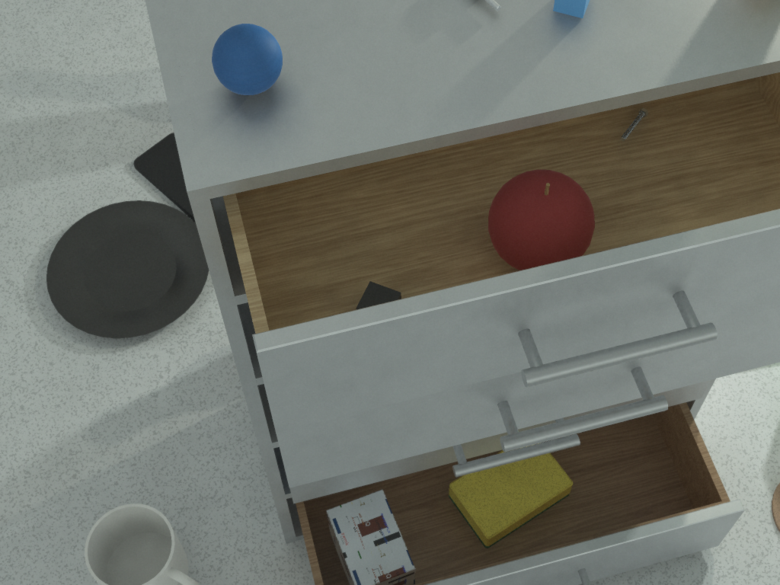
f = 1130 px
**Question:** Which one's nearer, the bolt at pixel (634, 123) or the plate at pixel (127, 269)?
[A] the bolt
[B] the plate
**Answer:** A

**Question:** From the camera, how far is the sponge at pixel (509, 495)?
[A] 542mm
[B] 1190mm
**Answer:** B

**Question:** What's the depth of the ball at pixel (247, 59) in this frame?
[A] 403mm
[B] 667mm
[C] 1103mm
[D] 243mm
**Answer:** B

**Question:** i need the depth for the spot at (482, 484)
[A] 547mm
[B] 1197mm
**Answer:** B

